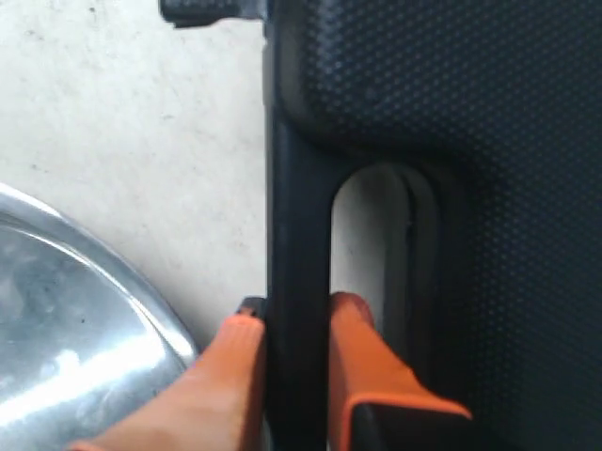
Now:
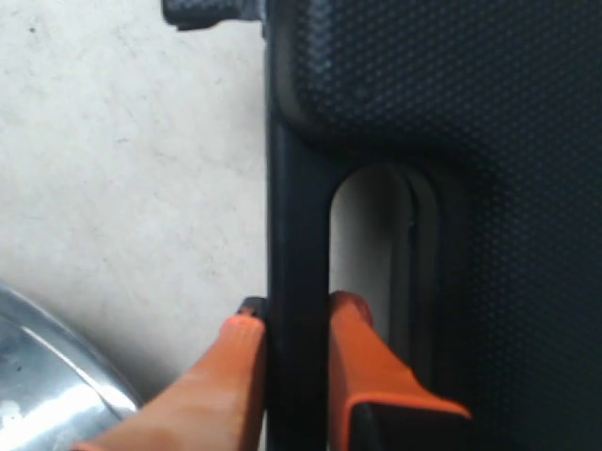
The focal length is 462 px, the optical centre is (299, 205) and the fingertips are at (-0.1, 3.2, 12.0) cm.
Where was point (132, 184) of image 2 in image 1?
[173, 158]
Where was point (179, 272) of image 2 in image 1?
[210, 242]
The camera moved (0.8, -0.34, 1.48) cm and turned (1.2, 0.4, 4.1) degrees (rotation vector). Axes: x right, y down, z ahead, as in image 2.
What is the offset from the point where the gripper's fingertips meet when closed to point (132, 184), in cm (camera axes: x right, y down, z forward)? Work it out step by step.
In image 1: (173, 158)
Lens distortion: small
Without the rotation = (173, 158) rotated by (-1.2, -0.4, -4.1) degrees = (167, 177)
Disparity in x = 167 - 132 = 35 px
Pixels from centre = 167 - 299 = -132 px
Depth = (focal length * move right - pixels from centre * move ahead) / disparity = (462 * 0.8 - (-132) * 1.48) / 35 = (369.6 - (-195.36)) / 35 = 564.96 / 35 = 16.1 cm
Right of the camera = (x - centre x) * depth / focal length = (132 - 299) * 16.1 / 462 = -5.8 cm
Down from the camera = (y - centre y) * depth / focal length = (184 - 205) * 16.1 / 462 = -0.7 cm
Offset = (right, down, depth) - fingertips = (-5.8, -0.7, 16.1) - (-0.1, 3.2, 12.0) = (-5.7, -3.9, 4.1) cm
Would the fingertips close on that exact spot? no
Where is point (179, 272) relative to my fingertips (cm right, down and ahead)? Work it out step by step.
In image 1: (210, 242)
Lens distortion: small
Without the rotation = (210, 242) rotated by (-1.2, -0.4, -4.1) degrees = (210, 258)
Disparity in x = 210 - 179 = 31 px
Pixels from centre = 210 - 299 = -89 px
Depth = (focal length * move right - pixels from centre * move ahead) / disparity = (462 * 0.8 - (-89) * 1.48) / 31 = (369.6 - (-131.72)) / 31 = 501.32 / 31 = 16.2 cm
Right of the camera = (x - centre x) * depth / focal length = (179 - 299) * 16.2 / 462 = -4.2 cm
Down from the camera = (y - centre y) * depth / focal length = (272 - 205) * 16.2 / 462 = 2.3 cm
Offset = (right, down, depth) - fingertips = (-4.2, 2.3, 16.2) - (-0.1, 3.2, 12.0) = (-4.1, -0.9, 4.2) cm
Would the fingertips close on that exact spot? no
